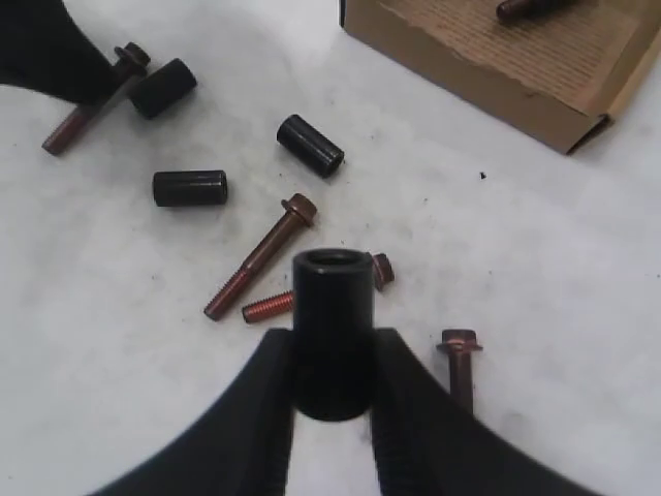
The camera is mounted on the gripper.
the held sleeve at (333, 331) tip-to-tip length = 0.04 m
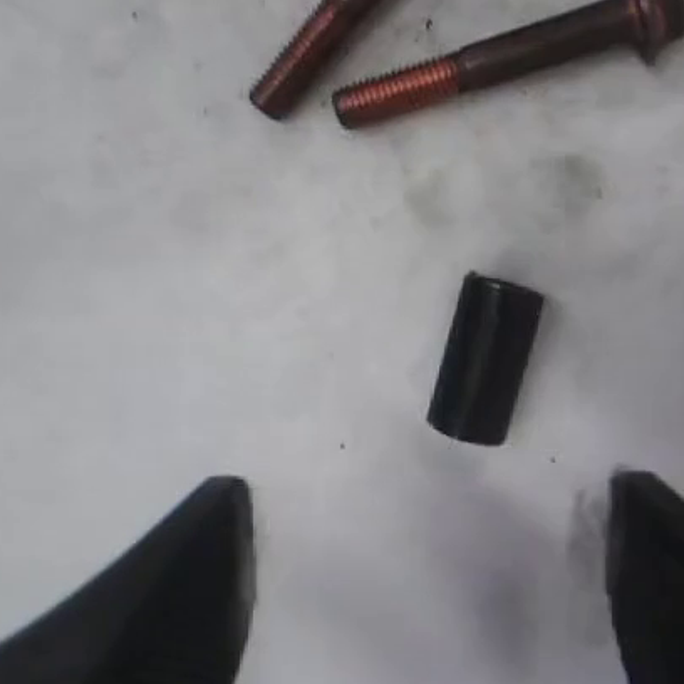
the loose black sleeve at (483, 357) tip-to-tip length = 0.04 m
